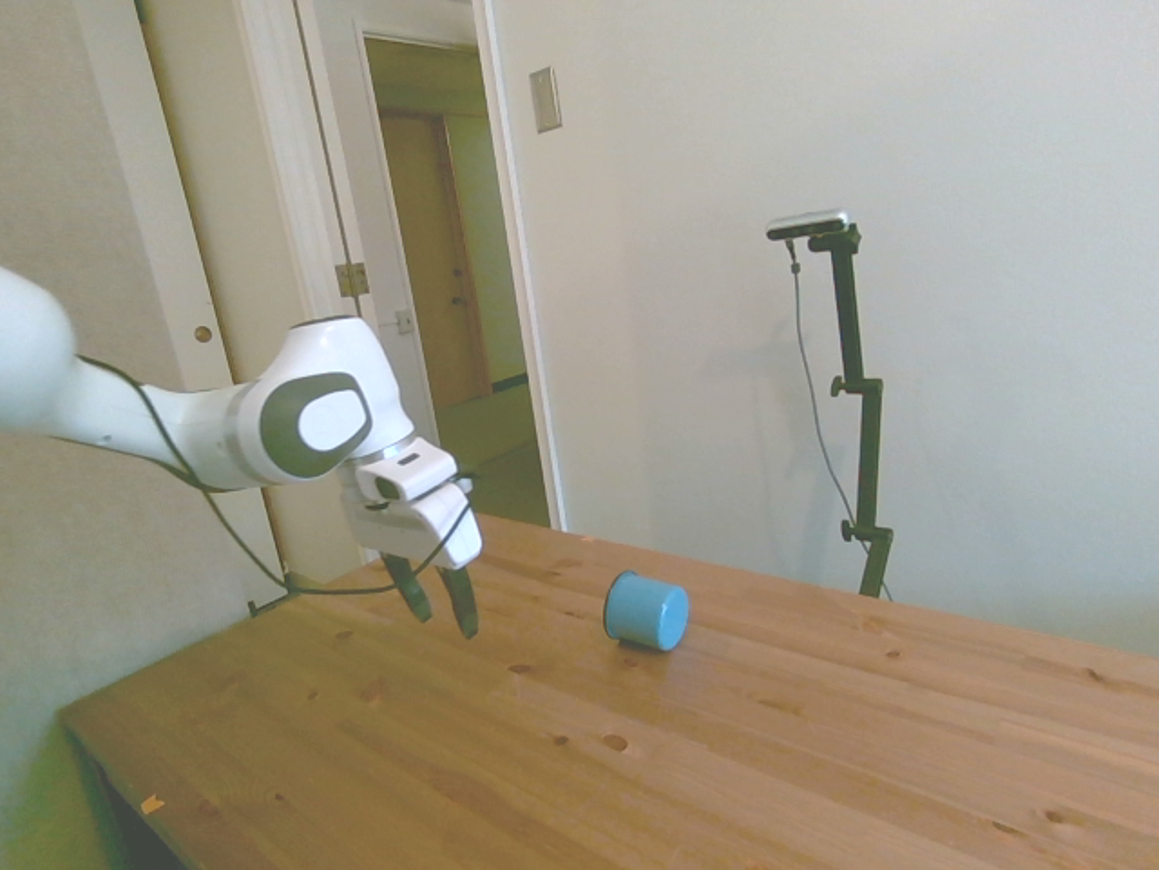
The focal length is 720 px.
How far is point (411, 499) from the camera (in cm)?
66.0
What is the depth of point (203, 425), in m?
0.627
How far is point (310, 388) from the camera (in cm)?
60.7
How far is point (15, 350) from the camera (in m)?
0.427
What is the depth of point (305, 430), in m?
0.597
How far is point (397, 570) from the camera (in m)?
0.793
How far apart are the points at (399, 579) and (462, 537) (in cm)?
16.2
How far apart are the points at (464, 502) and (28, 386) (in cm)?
35.0
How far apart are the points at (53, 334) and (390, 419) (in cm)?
29.0
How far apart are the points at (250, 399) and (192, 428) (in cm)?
7.8
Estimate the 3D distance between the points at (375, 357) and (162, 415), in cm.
18.7
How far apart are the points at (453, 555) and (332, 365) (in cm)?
20.7
